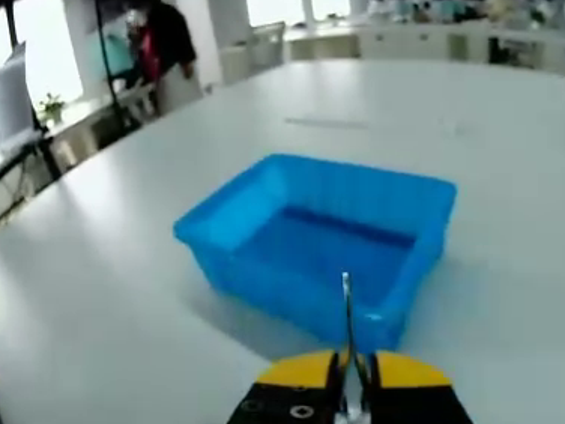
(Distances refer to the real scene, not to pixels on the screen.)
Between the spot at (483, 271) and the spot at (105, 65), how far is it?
68.1 inches
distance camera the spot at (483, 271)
7.4 inches
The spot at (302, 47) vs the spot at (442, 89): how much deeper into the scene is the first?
88.1 inches
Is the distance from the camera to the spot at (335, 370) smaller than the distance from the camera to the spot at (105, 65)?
yes
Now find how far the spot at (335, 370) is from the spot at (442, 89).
24.3 inches
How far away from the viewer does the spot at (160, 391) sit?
6.8 inches
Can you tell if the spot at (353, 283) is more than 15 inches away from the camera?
no
